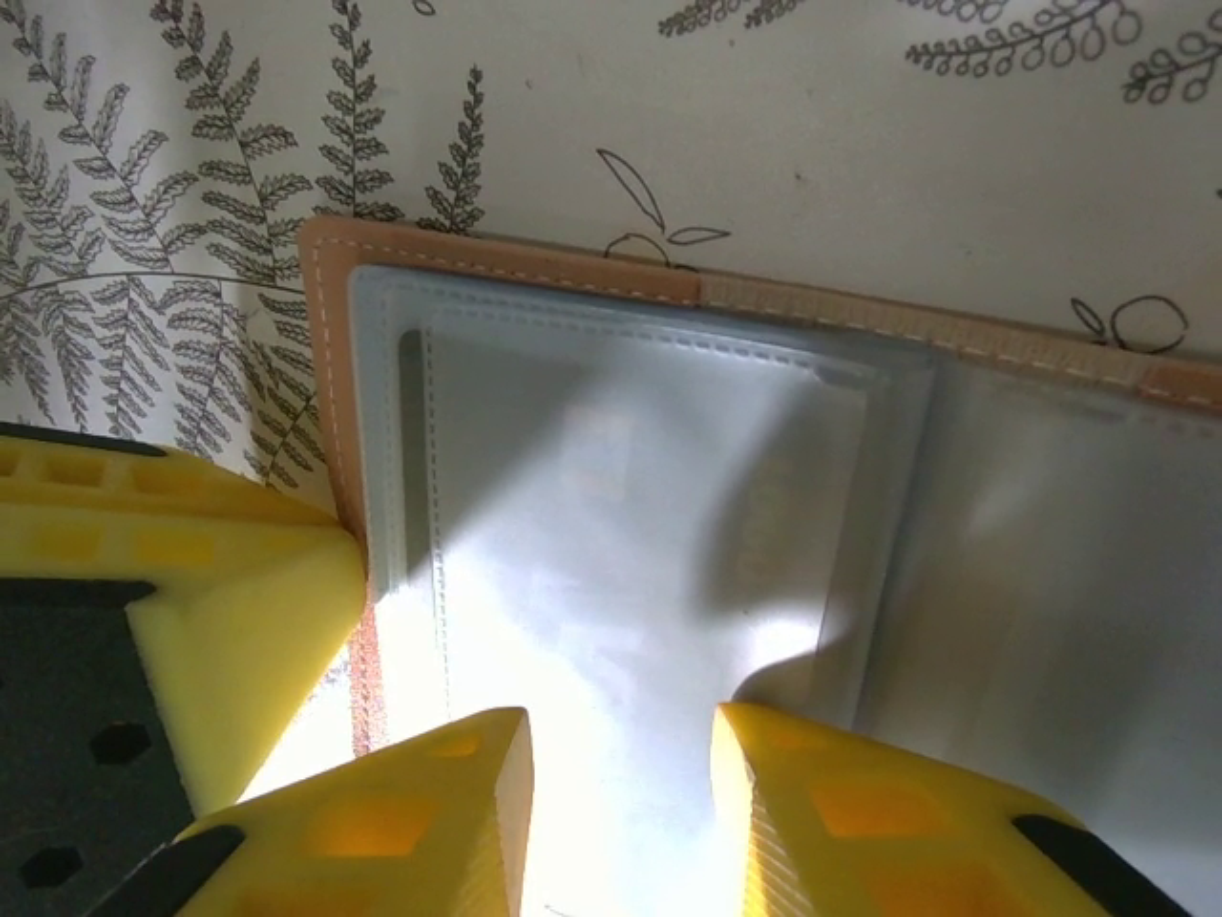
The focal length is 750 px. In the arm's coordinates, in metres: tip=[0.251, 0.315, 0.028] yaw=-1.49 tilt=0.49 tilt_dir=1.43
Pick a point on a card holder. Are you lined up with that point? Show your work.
Card holder: at (632, 514)
Going straight down, the gripper lands at: (664, 690)
Offset right in the image ≈ -0.004 m
Offset up in the image ≈ 0.025 m
Image right, in the arm's axes = (cos(yaw), sin(yaw)) = (cos(-1.49), sin(-1.49)) = (0.081, -0.997)
Image up, in the arm's axes = (-sin(yaw), cos(yaw)) = (0.997, 0.081)
Move = offset right × image right + offset up × image up = -0.004 × (0.081, -0.997) + 0.025 × (0.997, 0.081) = (0.025, 0.006) m
New position = tip + move = (0.251, 0.315) + (0.025, 0.006) = (0.276, 0.321) m
Distance to move = √(0.025² + 0.006²) = 0.026 m
Lined up (within 0.02 m)? 0.026 ≥ 0.02, so no
